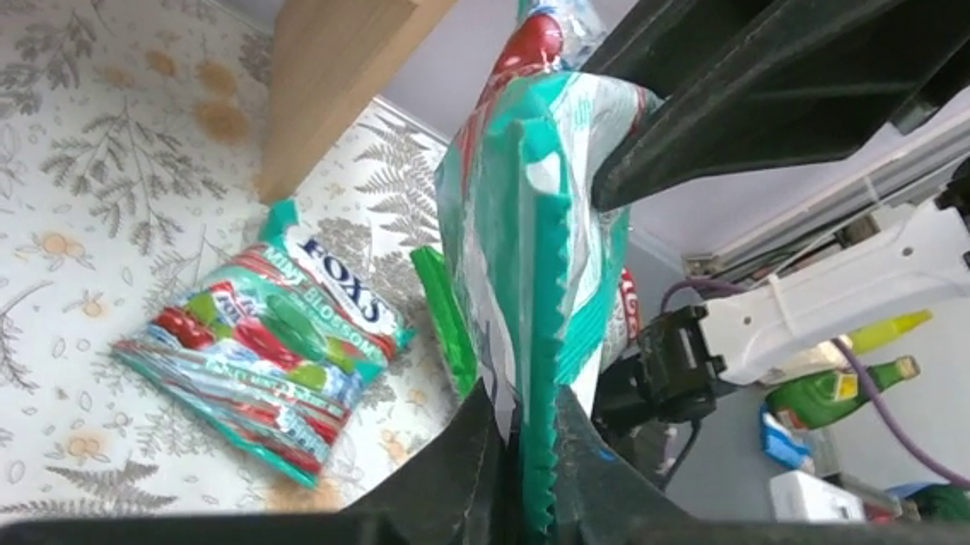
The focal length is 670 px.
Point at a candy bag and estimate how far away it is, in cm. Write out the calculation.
Location: (279, 340)
Opposite edges: (205, 280), (343, 426)
Span in pixels = sqrt((343 - 205)^2 + (426 - 280)^2) = 201 px
Actual span ≈ 12.1 cm
Depth = focal length * actual span / span in pixels = 670 * 12.1 / 201 = 40.3 cm
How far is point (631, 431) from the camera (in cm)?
61.0
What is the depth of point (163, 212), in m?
0.42
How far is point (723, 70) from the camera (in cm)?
13.1
